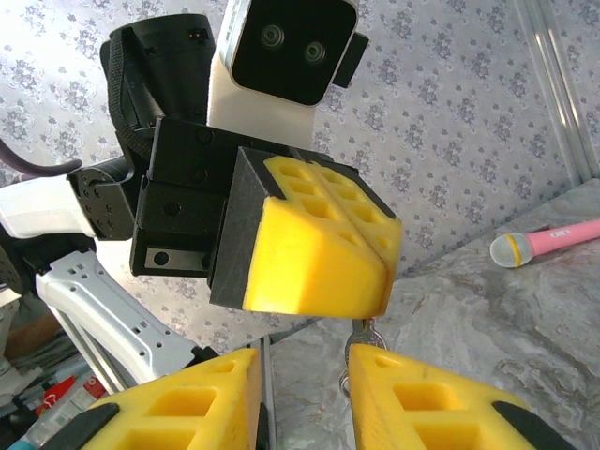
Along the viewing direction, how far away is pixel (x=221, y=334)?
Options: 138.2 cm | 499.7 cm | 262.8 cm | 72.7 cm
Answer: 72.7 cm
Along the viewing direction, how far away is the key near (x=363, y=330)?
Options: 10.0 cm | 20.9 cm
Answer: 10.0 cm
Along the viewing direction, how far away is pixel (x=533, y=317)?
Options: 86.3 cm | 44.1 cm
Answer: 44.1 cm
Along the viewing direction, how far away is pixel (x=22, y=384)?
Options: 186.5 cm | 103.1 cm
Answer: 103.1 cm
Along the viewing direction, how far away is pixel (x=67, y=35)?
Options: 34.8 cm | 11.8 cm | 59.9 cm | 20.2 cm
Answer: 59.9 cm
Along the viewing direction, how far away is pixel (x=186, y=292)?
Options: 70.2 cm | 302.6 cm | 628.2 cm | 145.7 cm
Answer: 70.2 cm
